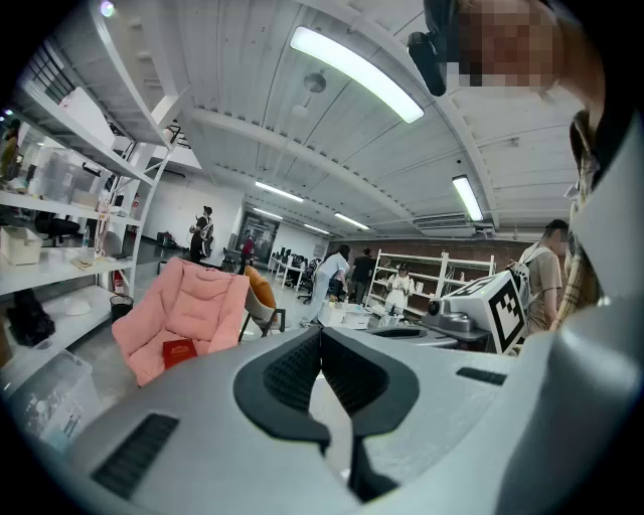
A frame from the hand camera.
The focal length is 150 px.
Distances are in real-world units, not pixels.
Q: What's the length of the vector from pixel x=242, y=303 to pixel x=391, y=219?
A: 425 cm
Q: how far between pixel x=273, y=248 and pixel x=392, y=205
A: 379 cm
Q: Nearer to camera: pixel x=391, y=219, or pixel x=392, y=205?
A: pixel x=392, y=205
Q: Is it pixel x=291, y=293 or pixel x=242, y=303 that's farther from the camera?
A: pixel x=291, y=293
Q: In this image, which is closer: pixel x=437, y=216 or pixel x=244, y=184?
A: pixel x=437, y=216
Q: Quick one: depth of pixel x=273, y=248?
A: 496 cm
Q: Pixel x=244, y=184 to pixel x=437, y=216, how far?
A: 531 cm
